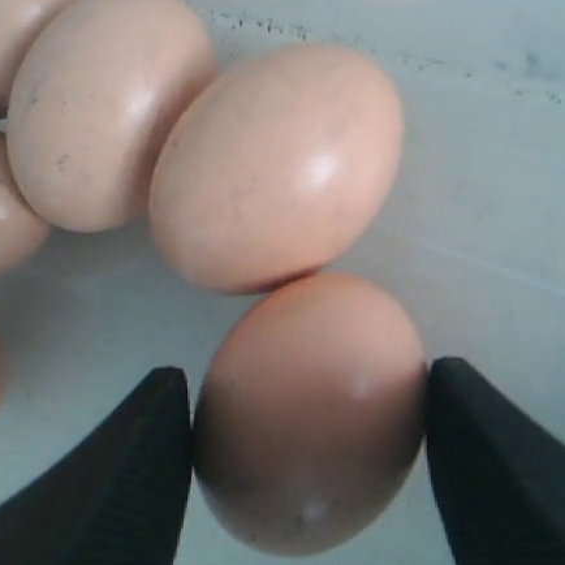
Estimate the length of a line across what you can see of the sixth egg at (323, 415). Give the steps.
Physical span ≈ 3.9 cm
Opposite edges: (196, 407), (424, 422)
Apparent span = √((424 − 196)² + (422 − 407)²) = 228 px
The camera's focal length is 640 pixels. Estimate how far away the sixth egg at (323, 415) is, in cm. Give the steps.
Distance from the camera = focal length × physical span / apparent span = 640 × 3.9 / 228 = 10.9 cm
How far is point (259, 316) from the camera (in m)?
0.112
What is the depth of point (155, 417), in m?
0.096
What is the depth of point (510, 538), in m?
0.079
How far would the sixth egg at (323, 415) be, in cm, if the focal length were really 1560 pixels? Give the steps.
Distance from the camera = focal length × physical span / apparent span = 1560 × 3.9 / 228 = 26.7 cm
